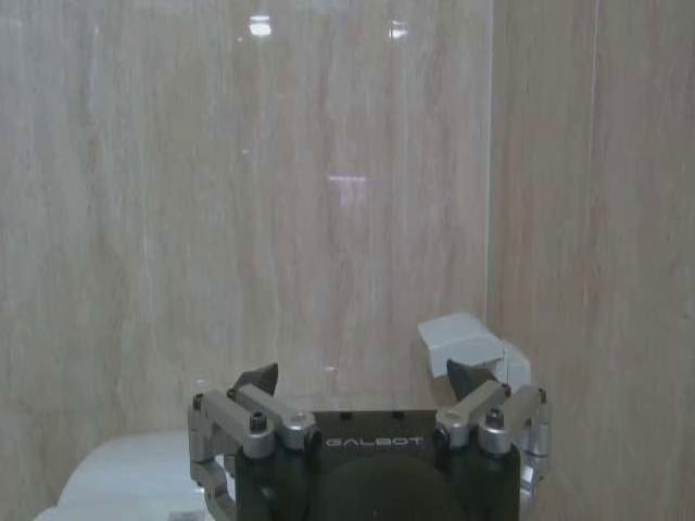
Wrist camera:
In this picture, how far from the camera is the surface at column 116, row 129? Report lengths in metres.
about 0.561 m
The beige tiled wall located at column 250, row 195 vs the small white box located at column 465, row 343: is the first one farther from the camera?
yes
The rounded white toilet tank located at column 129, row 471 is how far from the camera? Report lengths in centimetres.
about 45.2 cm
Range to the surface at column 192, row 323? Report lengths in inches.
about 23.0 in
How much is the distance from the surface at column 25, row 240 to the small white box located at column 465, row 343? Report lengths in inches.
about 27.6 in
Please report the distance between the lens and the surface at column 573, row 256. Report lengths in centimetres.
about 41.4 cm
